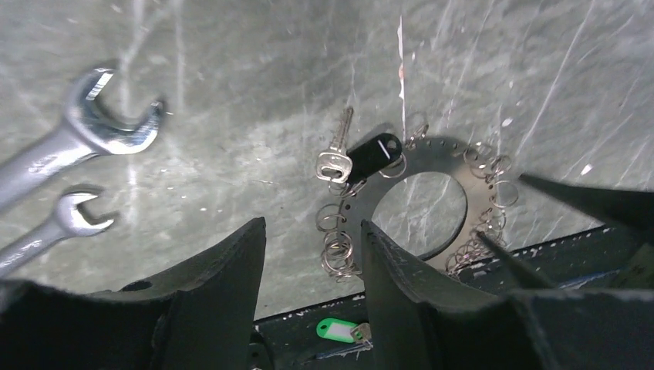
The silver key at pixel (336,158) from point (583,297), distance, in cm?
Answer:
Best guess: 20.5 cm.
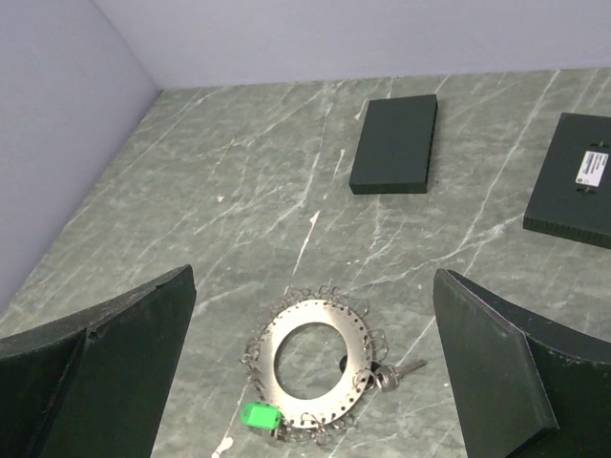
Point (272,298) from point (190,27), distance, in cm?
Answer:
Best guess: 54.6 cm.
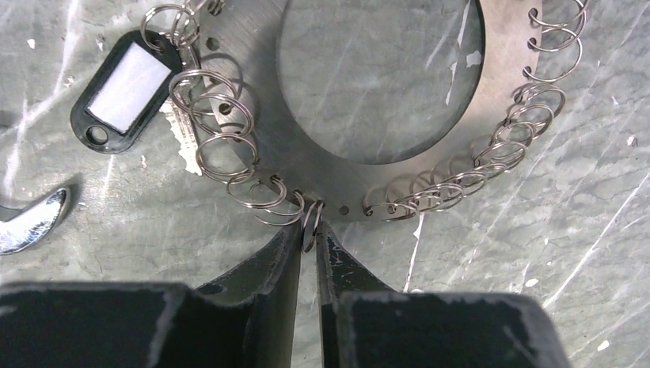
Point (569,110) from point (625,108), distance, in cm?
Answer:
Best guess: 3.5 cm.
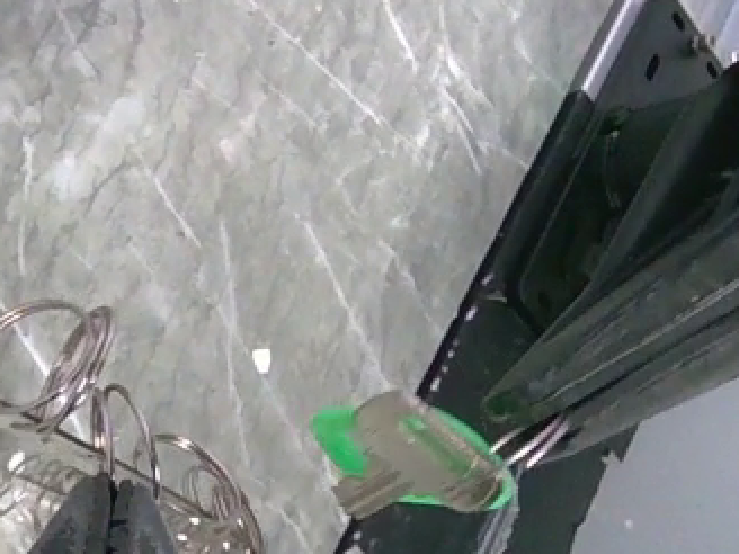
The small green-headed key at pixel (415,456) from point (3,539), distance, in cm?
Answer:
Best guess: 19.9 cm.
